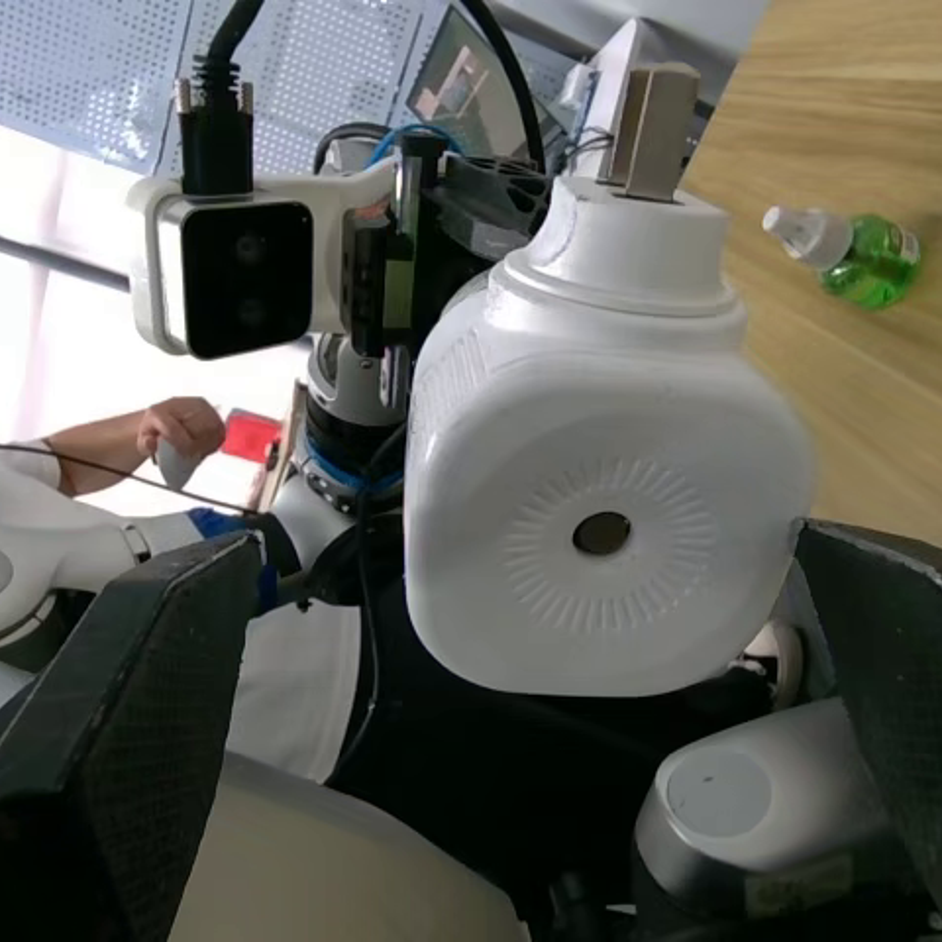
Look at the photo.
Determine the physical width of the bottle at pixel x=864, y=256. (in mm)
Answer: roughly 35 millimetres
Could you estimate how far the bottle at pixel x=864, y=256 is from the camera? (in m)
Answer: It's 0.384 metres away.
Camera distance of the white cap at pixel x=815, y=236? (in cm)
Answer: Approximately 37.6 centimetres.
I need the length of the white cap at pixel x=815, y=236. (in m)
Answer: It measures roughly 0.047 metres.
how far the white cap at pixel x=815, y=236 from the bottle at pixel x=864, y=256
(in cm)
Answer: Best guess: 3.0 centimetres.
